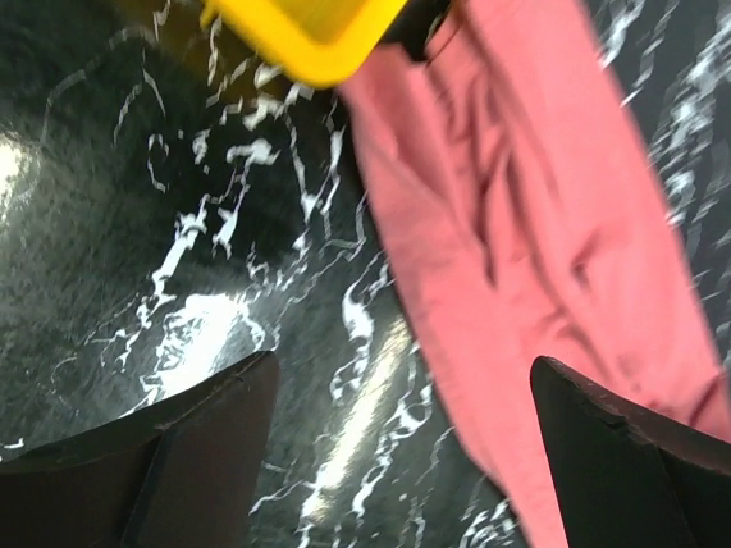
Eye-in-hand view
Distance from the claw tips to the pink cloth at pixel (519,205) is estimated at 19.0 centimeters.
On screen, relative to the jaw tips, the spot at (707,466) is lower.
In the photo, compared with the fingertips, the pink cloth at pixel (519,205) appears higher.
